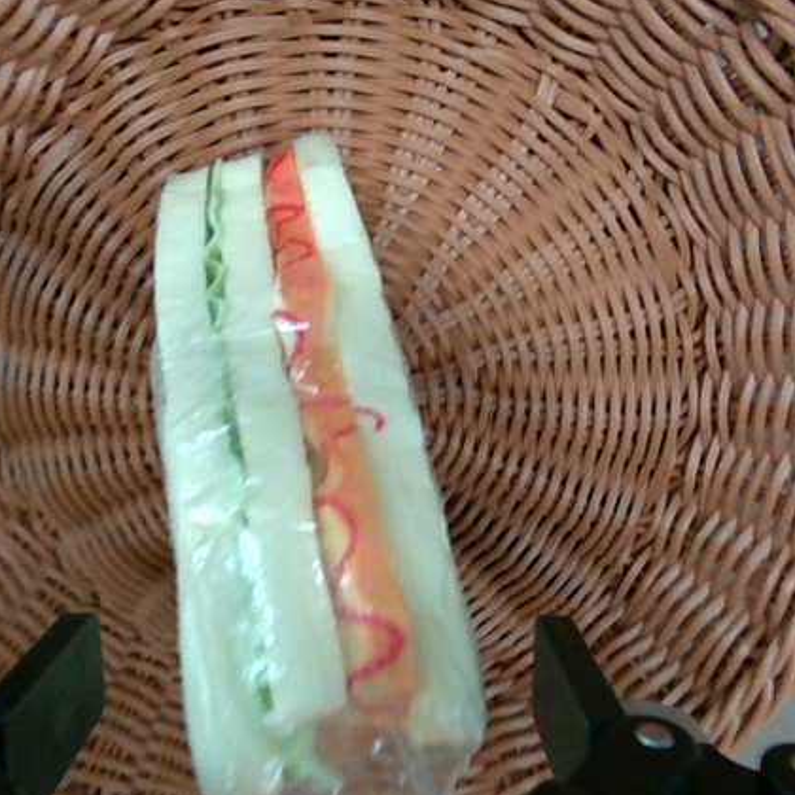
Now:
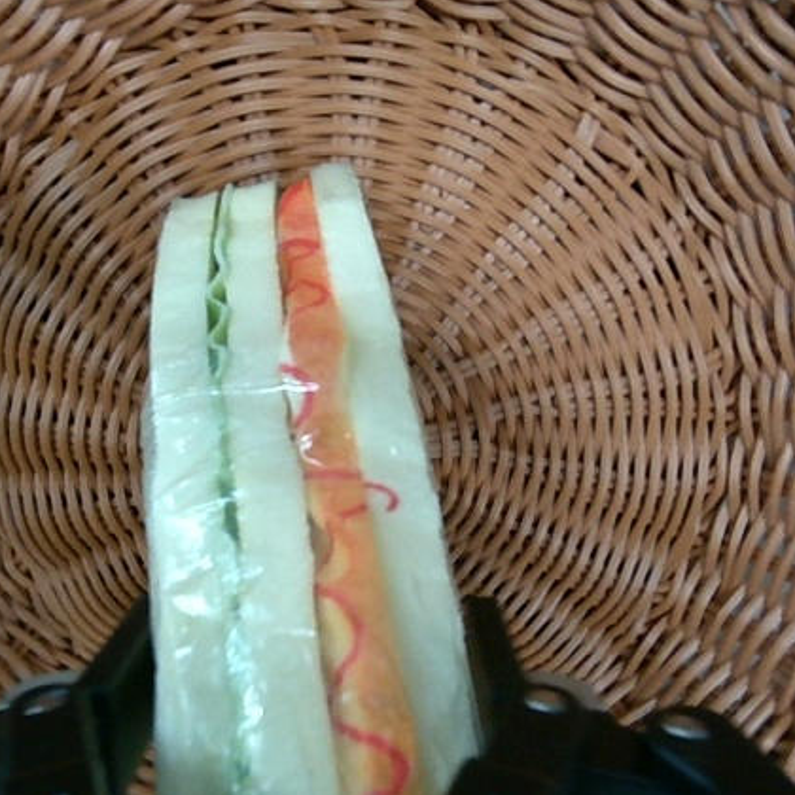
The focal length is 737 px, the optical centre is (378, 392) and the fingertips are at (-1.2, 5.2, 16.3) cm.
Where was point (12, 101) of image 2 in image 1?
[17, 94]
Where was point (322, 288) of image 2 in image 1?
[308, 244]
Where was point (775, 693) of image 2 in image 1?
[749, 606]
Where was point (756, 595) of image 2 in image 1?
[729, 518]
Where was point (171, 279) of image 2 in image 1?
[171, 243]
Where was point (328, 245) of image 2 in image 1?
[311, 206]
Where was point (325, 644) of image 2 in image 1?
[325, 542]
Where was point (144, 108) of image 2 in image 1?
[138, 95]
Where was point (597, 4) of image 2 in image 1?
out of view
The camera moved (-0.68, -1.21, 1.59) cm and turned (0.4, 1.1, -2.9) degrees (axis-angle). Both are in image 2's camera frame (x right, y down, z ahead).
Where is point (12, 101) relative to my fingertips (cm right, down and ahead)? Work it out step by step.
Match in image 1: (17, 94)
Lens distortion: small
Corrected for the turn = (17, 94) rotated by (-0.4, -1.1, 2.9) degrees = (16, 79)
Parallax in y = 79 - 101 = -22 px
Pixels from centre = 79 - 392 = -313 px
Depth = (focal length * move down - pixels from centre * move ahead) / parallax = (737 * (-1.21) - (-313) * 1.59) / (-22) = (-891.77 - (-497.67)) / (-22) = -394.1 / (-22) = 17.9 cm
Right of the camera = (x - centre x) * depth / focal length = (12 - 378) * 17.9 / 737 = -8.9 cm
Down from the camera = (y - centre y) * depth / focal length = (101 - 392) * 17.9 / 737 = -7.1 cm
From the fingertips = (right, down, depth) - fingertips = (-8.9, -7.1, 17.9) - (-1.2, 5.2, 16.3) = (-7.7, -12.3, 1.6) cm
Between the fingers? no
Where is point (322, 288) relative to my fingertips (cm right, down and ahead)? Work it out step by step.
Match in image 1: (308, 244)
Lens distortion: small
Corrected for the turn = (308, 244) rotated by (-0.4, -1.1, 2.9) degrees = (301, 245)
Parallax in y = 245 - 288 = -43 px
Pixels from centre = 245 - 392 = -147 px
Depth = (focal length * move down - pixels from centre * move ahead) / parallax = (737 * (-1.21) - (-147) * 1.59) / (-43) = (-891.77 - (-233.73)) / (-43) = -658.04 / (-43) = 15.3 cm
Right of the camera = (x - centre x) * depth / focal length = (322 - 378) * 15.3 / 737 = -1.2 cm
Down from the camera = (y - centre y) * depth / focal length = (288 - 392) * 15.3 / 737 = -2.2 cm
From the fingertips = (right, down, depth) - fingertips = (-1.2, -2.2, 15.3) - (-1.2, 5.2, 16.3) = (0.0, -7.4, -1.0) cm
Between the fingers? no
